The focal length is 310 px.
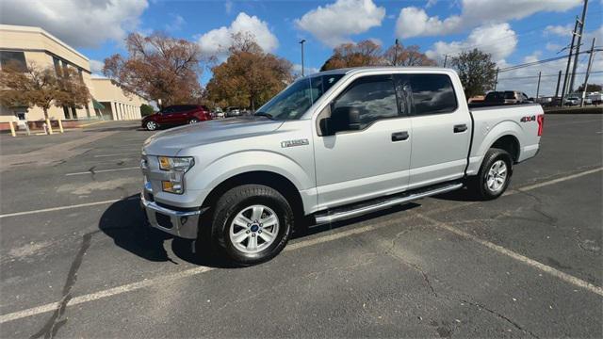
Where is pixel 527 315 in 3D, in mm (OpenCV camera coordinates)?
(1740, 1129, 2354)

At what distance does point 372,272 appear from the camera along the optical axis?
299cm

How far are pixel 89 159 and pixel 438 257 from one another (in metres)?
11.2

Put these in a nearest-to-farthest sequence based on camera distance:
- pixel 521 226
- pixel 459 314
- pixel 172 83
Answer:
pixel 459 314
pixel 521 226
pixel 172 83

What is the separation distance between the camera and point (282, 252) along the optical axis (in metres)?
3.43

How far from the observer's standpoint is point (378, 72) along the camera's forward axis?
12.1ft

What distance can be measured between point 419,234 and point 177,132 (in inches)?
122

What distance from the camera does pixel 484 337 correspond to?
85.3 inches

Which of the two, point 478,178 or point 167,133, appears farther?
point 478,178

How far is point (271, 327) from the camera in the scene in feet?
7.59

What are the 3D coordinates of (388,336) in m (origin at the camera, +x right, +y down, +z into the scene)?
(0.63, 1.21, 2.21)

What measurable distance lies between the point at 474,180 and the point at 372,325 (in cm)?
336

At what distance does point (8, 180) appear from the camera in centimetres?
734

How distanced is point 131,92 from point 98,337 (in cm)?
3134

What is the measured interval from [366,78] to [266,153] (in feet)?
5.13

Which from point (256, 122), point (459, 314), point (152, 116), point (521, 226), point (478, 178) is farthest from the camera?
point (152, 116)

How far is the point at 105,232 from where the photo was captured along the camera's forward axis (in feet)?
13.4

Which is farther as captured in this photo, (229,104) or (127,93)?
(229,104)

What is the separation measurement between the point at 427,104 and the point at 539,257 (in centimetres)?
211

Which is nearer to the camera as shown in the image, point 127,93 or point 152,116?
point 152,116

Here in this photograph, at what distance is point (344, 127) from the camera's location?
3168 mm

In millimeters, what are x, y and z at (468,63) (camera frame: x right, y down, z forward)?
(30505, -19334, 55688)

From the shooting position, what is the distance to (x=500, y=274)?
290 cm
